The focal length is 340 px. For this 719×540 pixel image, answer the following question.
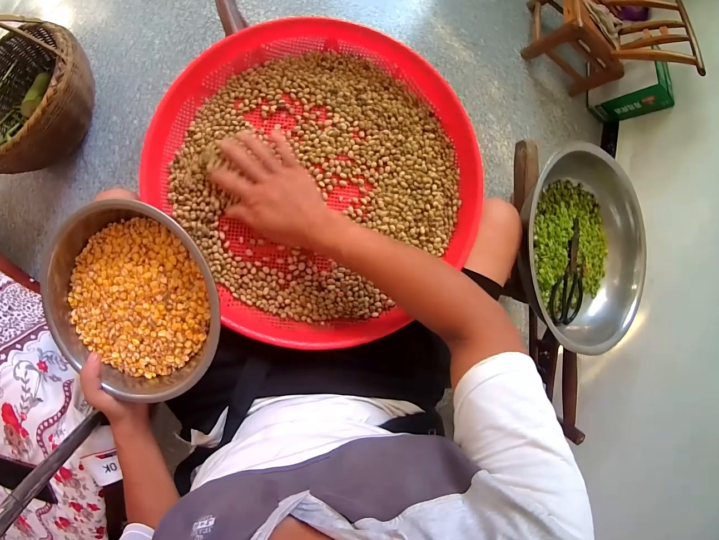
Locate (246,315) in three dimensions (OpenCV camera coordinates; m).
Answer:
(-0.153, 0.062, 0.444)

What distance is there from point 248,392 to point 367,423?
0.159 meters

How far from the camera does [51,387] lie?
13.09 inches

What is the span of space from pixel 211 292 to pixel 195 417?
0.759ft

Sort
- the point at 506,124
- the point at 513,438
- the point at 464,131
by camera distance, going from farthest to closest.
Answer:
the point at 506,124
the point at 464,131
the point at 513,438

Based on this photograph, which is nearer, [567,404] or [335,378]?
[335,378]

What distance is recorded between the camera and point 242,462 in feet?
0.997

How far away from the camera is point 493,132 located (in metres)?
0.969

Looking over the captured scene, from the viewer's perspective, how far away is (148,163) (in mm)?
371

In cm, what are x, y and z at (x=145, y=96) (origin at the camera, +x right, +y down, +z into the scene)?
(-58.4, -48.9, 72.7)

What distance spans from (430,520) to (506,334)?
19.7cm

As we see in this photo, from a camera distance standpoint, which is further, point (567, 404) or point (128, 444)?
point (567, 404)

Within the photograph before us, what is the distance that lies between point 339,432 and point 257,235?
0.935 ft

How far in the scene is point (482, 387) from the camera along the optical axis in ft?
0.918

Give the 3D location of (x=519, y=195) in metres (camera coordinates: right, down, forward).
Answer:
(0.314, -0.140, 0.601)

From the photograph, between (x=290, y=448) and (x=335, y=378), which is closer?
(x=290, y=448)

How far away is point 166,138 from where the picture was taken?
401 mm

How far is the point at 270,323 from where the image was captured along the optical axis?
0.460m

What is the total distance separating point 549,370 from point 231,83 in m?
1.018

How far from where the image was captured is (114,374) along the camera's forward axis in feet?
1.084

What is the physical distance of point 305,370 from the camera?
1.430ft

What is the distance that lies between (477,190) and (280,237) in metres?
0.295

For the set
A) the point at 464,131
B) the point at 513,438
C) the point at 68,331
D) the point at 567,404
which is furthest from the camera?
the point at 567,404
